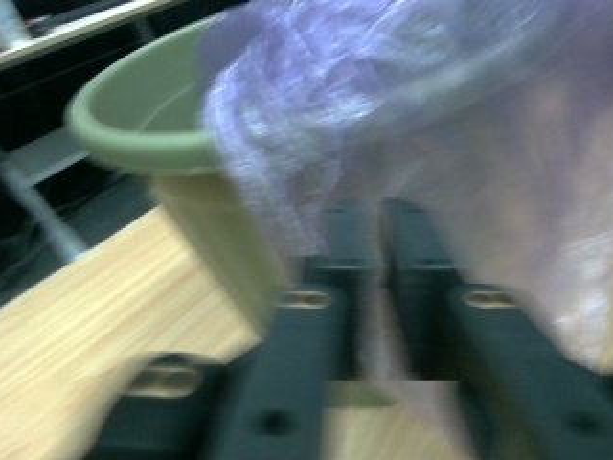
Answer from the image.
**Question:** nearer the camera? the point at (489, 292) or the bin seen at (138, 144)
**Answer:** That's the point at (489, 292).

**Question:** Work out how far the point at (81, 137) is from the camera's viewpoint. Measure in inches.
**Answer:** Its depth is about 6.2 inches.

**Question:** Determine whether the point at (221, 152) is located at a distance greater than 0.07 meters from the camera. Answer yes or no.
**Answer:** yes

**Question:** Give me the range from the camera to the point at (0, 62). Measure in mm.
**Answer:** It's about 1243 millimeters away.

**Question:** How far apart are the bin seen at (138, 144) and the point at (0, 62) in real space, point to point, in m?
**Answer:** It's about 1.446 meters.

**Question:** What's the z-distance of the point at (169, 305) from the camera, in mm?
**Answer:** Maybe 371 millimeters.

